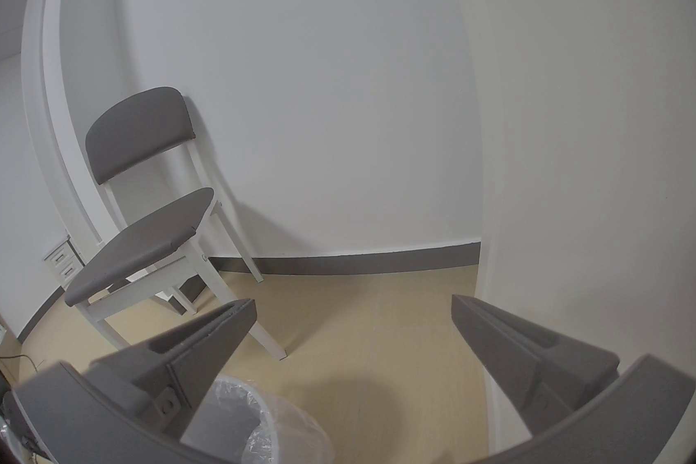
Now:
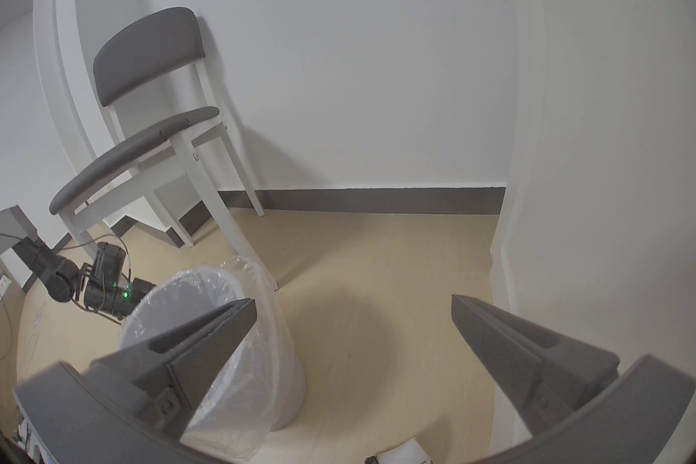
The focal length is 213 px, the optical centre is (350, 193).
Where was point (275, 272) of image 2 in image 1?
[281, 340]
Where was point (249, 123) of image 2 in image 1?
[242, 198]
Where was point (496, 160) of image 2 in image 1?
[473, 219]
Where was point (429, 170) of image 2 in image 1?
[413, 235]
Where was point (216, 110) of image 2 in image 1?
[211, 191]
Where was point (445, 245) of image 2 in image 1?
[434, 301]
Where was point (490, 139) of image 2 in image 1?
[466, 203]
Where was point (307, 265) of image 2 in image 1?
[310, 331]
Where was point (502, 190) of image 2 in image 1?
[478, 244]
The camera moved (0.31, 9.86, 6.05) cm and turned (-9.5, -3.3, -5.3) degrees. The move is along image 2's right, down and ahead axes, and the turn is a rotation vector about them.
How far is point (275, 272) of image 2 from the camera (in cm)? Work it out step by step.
In image 1: (281, 340)
Lens distortion: too large to triangulate
Depth ≈ 54.7 cm
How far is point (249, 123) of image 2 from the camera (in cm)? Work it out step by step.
In image 1: (242, 198)
Lens distortion: too large to triangulate
Depth ≈ 62.0 cm
